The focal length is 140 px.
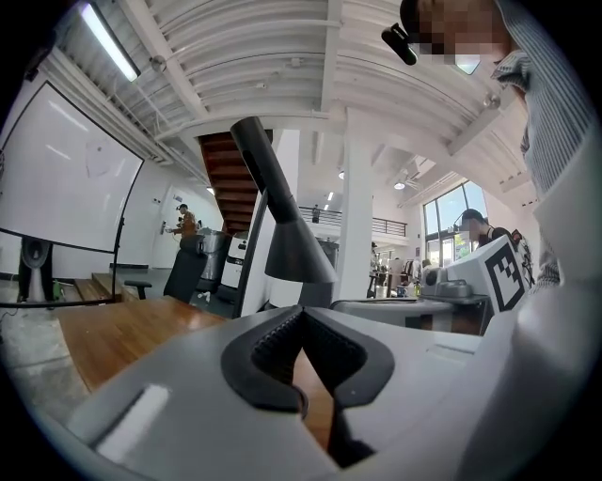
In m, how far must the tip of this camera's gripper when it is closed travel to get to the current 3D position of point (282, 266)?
0.115

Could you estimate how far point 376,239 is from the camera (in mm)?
7278

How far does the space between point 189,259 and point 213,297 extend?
1.176 meters

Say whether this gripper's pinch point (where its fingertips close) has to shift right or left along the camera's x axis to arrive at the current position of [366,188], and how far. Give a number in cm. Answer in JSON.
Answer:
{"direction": "right", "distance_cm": 56.5}

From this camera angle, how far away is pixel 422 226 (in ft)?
20.322

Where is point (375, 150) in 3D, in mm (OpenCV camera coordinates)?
(3191, -3757, 5078)

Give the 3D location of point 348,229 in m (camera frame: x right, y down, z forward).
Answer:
(0.371, -0.070, 1.072)

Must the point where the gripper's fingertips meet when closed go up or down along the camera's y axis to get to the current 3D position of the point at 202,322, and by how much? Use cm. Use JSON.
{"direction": "down", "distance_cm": 32.1}

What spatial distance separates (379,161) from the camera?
553.2 centimetres

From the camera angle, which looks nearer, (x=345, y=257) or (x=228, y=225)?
(x=345, y=257)

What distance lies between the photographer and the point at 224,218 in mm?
3101

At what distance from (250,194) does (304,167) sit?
360.8 centimetres

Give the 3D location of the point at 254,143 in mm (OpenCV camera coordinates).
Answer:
(-61, -127, 163)

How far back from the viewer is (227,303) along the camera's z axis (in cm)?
177.2

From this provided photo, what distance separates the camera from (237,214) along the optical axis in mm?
3104

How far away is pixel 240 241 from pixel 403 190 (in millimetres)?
9257

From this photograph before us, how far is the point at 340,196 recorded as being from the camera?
600.1 cm

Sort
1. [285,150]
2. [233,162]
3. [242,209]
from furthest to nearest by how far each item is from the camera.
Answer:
[242,209] → [233,162] → [285,150]

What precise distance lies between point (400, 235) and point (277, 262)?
9131 millimetres

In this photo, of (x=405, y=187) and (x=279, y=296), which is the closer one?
(x=279, y=296)

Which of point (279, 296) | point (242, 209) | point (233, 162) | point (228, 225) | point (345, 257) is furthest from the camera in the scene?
point (228, 225)

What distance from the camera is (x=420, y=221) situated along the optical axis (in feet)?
20.678

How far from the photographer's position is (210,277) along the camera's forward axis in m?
2.086

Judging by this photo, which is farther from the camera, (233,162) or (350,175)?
(233,162)

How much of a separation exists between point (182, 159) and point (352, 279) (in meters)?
3.481

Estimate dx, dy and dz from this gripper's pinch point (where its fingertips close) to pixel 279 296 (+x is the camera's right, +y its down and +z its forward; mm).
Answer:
(-232, 565, 1335)

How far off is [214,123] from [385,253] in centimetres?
954.8
